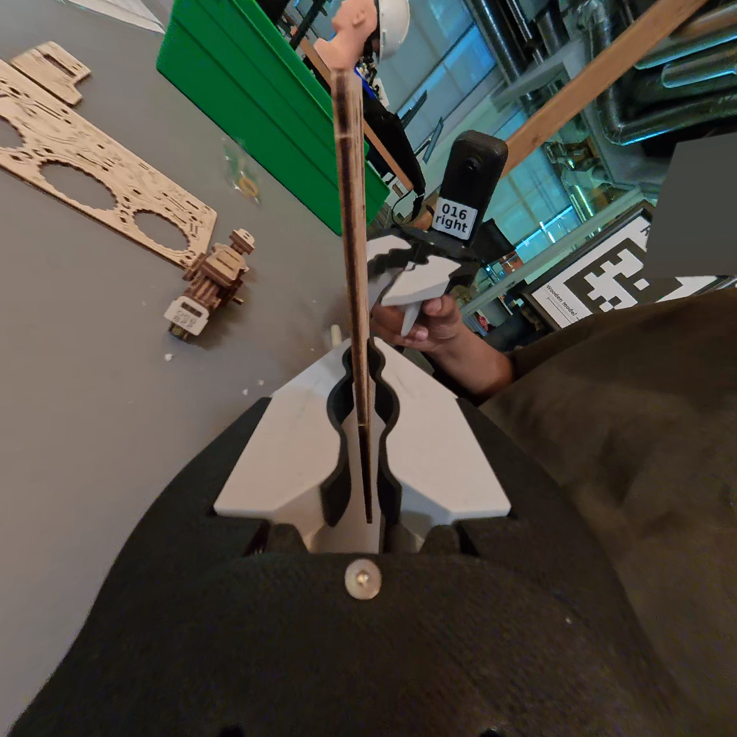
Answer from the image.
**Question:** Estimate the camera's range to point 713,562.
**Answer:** 16.8 cm.

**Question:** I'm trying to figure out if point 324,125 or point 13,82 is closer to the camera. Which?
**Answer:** Point 13,82.

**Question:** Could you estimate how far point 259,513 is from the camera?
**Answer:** 6.4 cm.

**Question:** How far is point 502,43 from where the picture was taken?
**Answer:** 452.7 cm.

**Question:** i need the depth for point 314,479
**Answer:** 7.0 cm.

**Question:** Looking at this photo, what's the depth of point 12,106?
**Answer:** 16.9 cm.

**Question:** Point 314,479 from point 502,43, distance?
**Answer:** 682.4 cm.

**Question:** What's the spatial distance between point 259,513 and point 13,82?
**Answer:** 29.0 cm.

